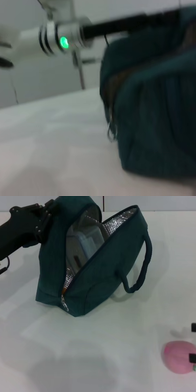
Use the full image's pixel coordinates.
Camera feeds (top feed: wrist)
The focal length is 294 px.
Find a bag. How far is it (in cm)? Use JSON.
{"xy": [165, 108], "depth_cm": 33.5}
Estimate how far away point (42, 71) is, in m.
1.54
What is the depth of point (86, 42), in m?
0.51
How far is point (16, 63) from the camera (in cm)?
60.5
